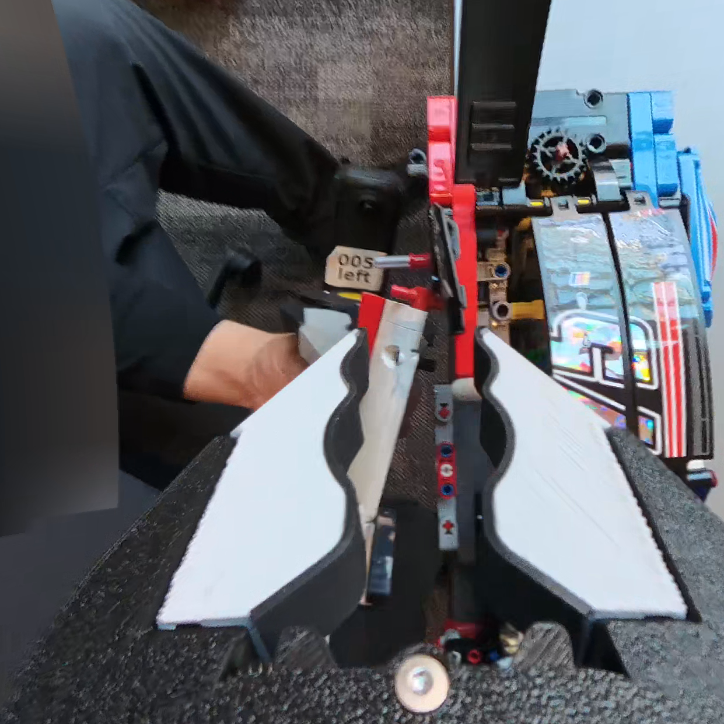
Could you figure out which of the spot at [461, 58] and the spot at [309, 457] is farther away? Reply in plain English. Comparing the spot at [461, 58] with the spot at [309, 457], the object at greater depth is the spot at [461, 58].
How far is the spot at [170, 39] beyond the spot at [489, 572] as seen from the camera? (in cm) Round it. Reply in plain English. The depth gap between the spot at [489, 572] and the farther spot at [170, 39] is 41 cm.
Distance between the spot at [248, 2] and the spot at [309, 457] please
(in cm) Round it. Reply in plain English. The segment joining the spot at [248, 2] and the spot at [309, 457] has a length of 116 cm.
